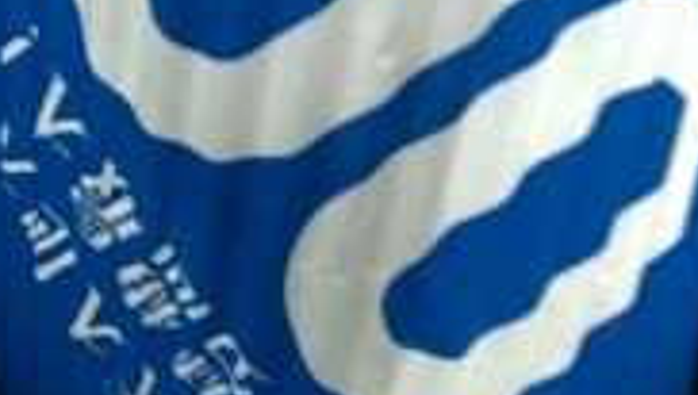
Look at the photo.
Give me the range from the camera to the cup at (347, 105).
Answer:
1.9 inches.
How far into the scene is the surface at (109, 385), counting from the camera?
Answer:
2.4 inches.
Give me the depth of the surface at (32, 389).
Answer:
2.6 inches.
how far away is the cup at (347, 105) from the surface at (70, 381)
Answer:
1.2 inches.
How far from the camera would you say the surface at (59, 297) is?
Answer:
2.4 inches.
